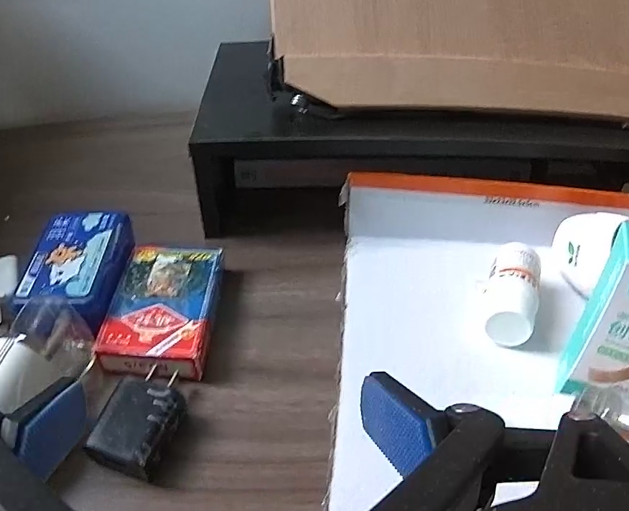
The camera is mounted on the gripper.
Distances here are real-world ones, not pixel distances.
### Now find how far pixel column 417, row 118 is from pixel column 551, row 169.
about 10.8 centimeters

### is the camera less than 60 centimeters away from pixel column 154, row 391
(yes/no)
yes

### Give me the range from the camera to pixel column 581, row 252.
about 29.7 centimeters

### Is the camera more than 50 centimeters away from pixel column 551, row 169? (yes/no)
no

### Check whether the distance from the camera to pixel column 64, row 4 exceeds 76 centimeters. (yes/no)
no

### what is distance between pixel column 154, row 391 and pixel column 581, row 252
about 25.4 centimeters

